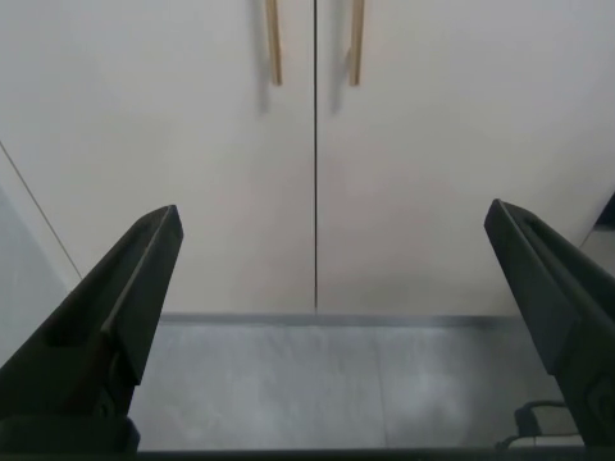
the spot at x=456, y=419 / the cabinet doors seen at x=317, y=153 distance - 50.0 centimetres
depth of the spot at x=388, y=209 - 53.0 centimetres
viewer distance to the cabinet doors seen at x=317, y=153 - 47.0 centimetres
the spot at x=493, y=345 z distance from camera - 75.9 centimetres
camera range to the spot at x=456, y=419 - 67.2 centimetres
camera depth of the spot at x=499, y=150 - 47.1 centimetres
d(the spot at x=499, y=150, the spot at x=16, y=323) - 64.3 centimetres
